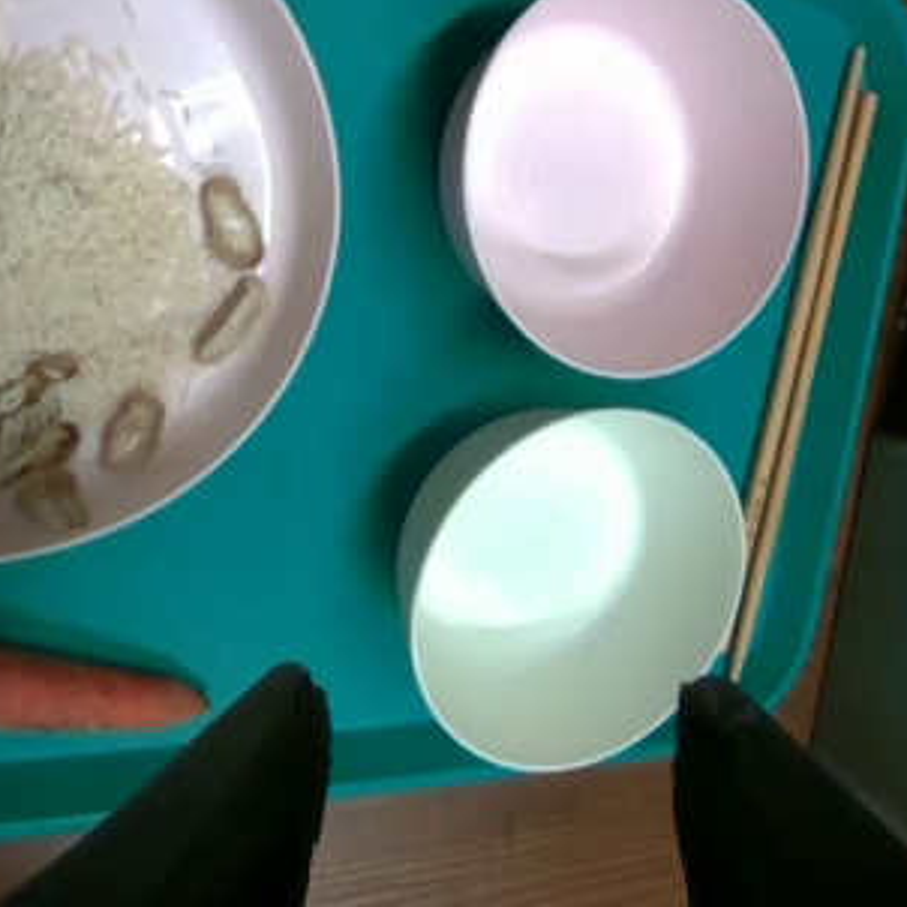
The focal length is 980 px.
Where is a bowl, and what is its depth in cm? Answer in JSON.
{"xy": [572, 533], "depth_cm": 34.7}
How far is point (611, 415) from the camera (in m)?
0.304
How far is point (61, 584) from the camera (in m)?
0.280
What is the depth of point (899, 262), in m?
0.402
